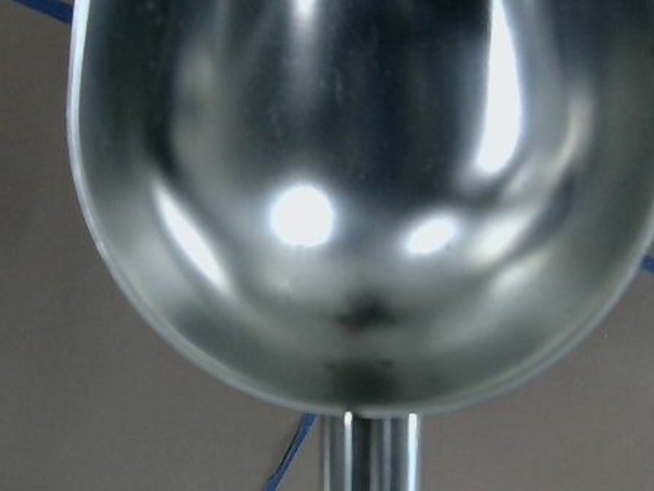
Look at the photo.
**What distance separates pixel (78, 266) from pixel (493, 119) in m? Answer in a sentence.**
The 3D distance between pixel (78, 266) and pixel (493, 119) comes to 0.322 meters.

**Can you tell how far pixel (493, 119) is from the camera in m? Answer in a sentence.**
The depth of pixel (493, 119) is 0.147 meters.

**Which is farther away in this picture, pixel (78, 266) or pixel (314, 261)? Answer in a sentence.**
Out of pixel (78, 266) and pixel (314, 261), the one further from the camera is pixel (78, 266).

**From this vantage point, how far off is pixel (538, 403) in m? Answer in a sentence.**
By my estimate, pixel (538, 403) is 0.491 meters from the camera.

**closer one? pixel (52, 260) / pixel (562, 200)
Answer in a sentence.**
Of pixel (52, 260) and pixel (562, 200), the camera is closer to pixel (562, 200).

